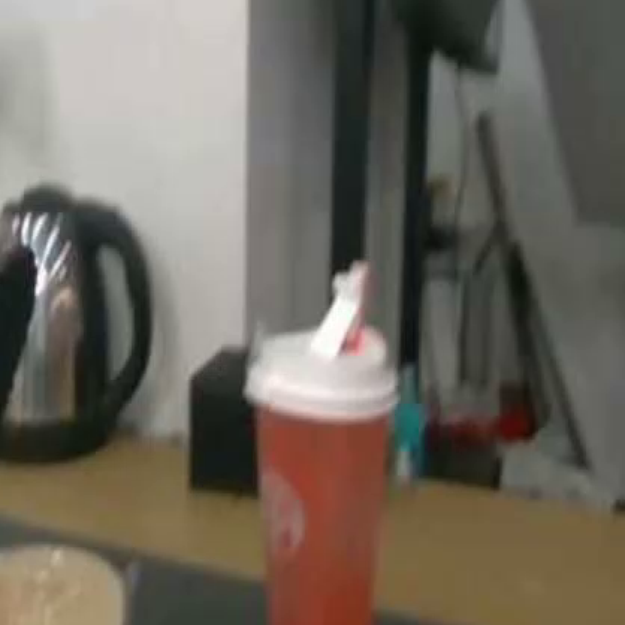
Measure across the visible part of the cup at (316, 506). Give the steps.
Real size ≈ 7.0 cm
Edges: (261, 511), (383, 501)
Size in the image = √((383 − 261)² + (511 − 501)²) = 122 px
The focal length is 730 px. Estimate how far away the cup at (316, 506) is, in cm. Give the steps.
Distance from the camera = focal length × real size / size in the image = 730 × 7.0 / 122 = 41.9 cm
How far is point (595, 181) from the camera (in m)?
1.852
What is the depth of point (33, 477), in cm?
80.6
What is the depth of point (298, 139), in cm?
97.3
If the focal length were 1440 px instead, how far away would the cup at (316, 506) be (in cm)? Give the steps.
Distance from the camera = focal length × real size / size in the image = 1440 × 7.0 / 122 = 82.6 cm
